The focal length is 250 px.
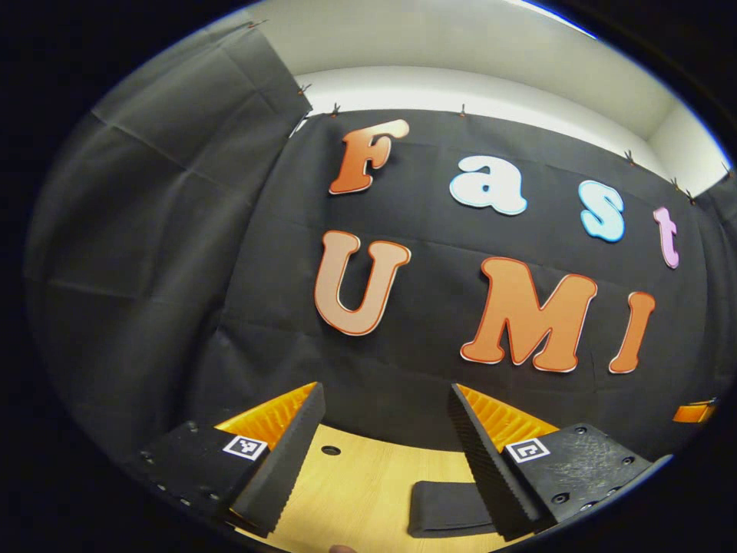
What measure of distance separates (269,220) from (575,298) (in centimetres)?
88.9

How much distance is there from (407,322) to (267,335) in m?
0.408

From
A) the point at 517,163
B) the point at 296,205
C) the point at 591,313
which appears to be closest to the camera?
the point at 591,313

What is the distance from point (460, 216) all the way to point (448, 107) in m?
0.519

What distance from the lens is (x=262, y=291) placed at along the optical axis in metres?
0.683

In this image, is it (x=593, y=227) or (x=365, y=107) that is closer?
(x=593, y=227)

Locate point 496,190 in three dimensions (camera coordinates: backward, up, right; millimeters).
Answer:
(-526, 252, 318)

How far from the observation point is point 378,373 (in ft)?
1.845

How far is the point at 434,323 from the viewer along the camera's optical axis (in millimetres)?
539

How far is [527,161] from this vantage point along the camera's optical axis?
52.3cm

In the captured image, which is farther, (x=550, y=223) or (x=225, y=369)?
(x=225, y=369)

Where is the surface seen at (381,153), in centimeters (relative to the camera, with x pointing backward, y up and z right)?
(-65.4, 42.2, 3.1)

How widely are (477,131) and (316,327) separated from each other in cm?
81.2

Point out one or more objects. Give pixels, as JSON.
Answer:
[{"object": "white wall", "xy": [471, 91]}, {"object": "pale wooden tabletop", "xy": [358, 484]}]

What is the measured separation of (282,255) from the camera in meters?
0.687

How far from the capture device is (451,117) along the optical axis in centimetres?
61.3

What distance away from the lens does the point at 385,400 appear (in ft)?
1.786

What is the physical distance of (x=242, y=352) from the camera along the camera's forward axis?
26.40 inches
